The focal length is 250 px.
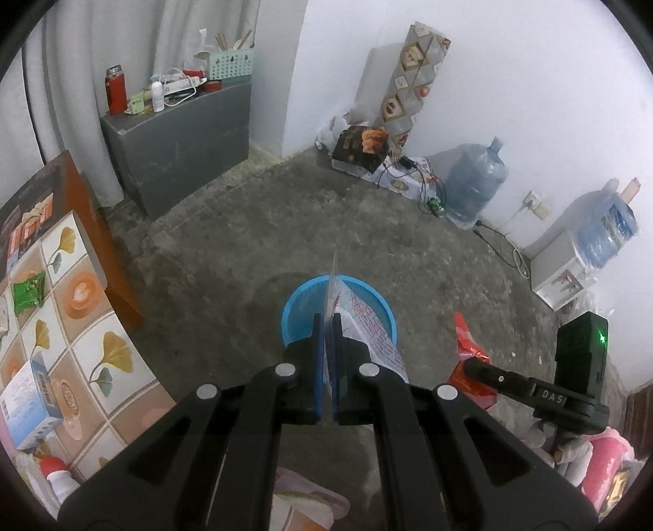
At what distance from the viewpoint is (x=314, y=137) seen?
1.25 m

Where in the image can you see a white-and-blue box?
(30,398)

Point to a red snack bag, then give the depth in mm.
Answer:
(469, 343), 205 mm

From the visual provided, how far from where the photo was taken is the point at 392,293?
849 mm

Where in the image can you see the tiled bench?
(94, 326)

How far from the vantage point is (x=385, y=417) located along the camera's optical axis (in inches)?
2.25

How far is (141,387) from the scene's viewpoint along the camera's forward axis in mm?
168

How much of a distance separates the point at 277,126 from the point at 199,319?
0.88 m

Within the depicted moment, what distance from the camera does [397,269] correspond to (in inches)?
35.97

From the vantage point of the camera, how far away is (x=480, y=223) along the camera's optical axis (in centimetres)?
123.1

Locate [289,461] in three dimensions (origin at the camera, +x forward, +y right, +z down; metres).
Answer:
(0.496, -0.104, 0.530)

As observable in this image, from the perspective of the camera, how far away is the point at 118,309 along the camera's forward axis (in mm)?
472

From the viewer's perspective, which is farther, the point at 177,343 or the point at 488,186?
the point at 488,186

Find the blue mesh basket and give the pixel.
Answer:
(300, 304)

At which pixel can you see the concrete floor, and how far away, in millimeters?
[245,228], 874 millimeters

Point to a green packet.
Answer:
(28, 287)

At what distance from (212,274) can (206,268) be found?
33 millimetres

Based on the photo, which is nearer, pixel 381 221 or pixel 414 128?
pixel 381 221

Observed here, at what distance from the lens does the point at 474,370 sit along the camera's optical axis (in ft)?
0.61

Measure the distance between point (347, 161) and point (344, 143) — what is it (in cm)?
8.7

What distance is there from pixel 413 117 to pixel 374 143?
11.30 inches

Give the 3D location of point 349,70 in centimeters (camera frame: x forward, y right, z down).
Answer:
(103.5, 10.7, -99.5)

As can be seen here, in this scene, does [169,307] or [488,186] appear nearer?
[169,307]
